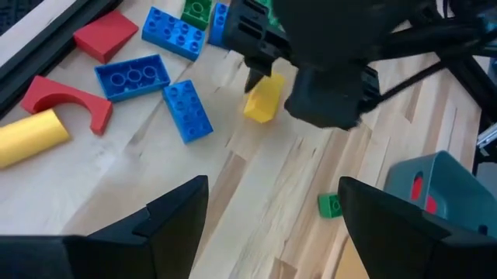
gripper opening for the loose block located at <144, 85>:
4 cm
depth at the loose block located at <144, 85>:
26 cm
